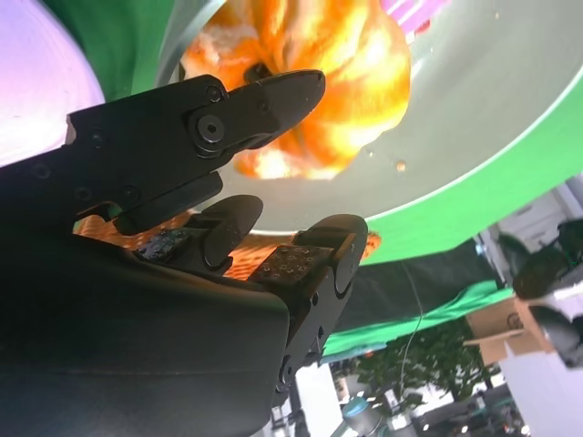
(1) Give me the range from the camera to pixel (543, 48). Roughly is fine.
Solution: 17 cm
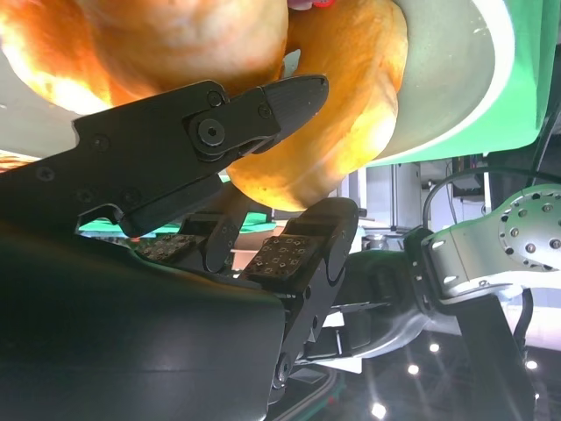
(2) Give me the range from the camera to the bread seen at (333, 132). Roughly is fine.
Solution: 13 cm
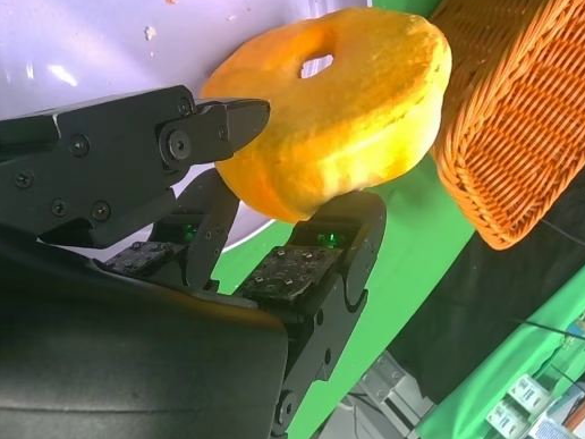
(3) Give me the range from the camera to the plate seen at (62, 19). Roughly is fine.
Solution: 16 cm
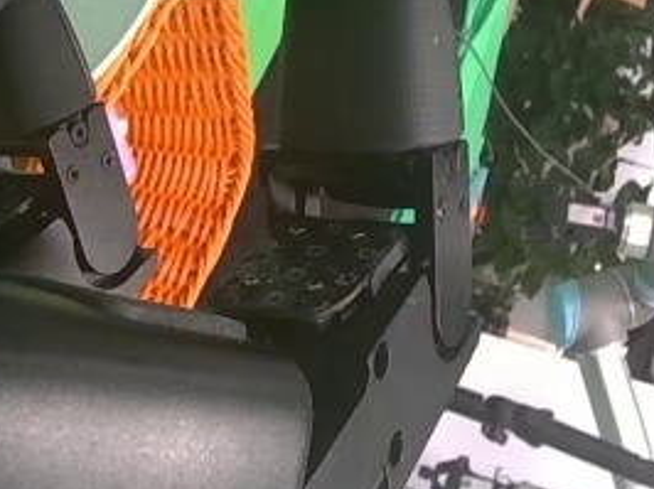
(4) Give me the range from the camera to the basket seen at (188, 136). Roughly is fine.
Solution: 49 cm
